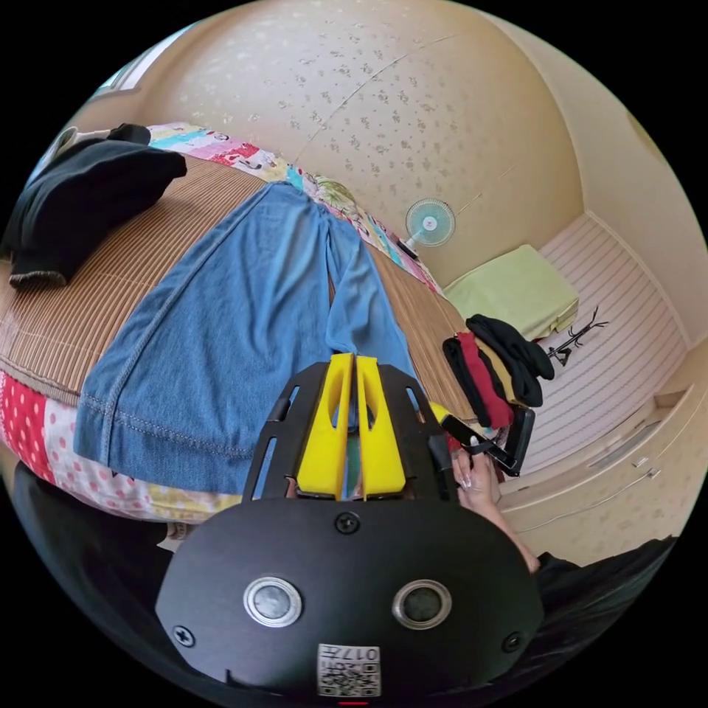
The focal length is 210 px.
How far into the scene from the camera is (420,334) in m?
0.628

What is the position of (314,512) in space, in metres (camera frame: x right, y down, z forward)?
(-0.011, 0.041, 0.048)

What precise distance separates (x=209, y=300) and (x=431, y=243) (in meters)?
1.546

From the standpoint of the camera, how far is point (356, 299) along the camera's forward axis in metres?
0.465

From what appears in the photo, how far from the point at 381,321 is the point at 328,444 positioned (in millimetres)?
438

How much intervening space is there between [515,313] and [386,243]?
1455 mm

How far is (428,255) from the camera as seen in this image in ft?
5.833

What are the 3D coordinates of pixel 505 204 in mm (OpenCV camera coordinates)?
(1414, -1484, 1314)

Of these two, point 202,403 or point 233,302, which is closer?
point 202,403

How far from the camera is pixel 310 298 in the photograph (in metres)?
0.359

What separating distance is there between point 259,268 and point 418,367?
1.297 feet

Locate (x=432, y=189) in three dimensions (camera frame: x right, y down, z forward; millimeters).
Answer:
(599, -1349, 1230)

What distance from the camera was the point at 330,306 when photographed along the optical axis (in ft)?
1.282

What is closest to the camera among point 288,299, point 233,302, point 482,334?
point 233,302

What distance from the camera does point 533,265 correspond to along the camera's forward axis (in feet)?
5.148

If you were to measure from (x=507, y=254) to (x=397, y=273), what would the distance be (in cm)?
191.8

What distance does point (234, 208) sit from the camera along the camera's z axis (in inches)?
13.52

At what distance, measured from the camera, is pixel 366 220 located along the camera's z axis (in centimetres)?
119.3

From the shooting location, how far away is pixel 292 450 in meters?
0.070

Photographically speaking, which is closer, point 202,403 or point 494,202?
point 202,403

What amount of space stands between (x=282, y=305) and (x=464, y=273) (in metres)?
2.348

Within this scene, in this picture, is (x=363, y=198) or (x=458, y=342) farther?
(x=363, y=198)

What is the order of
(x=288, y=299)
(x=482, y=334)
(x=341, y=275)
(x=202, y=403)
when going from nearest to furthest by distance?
(x=202, y=403) → (x=288, y=299) → (x=341, y=275) → (x=482, y=334)
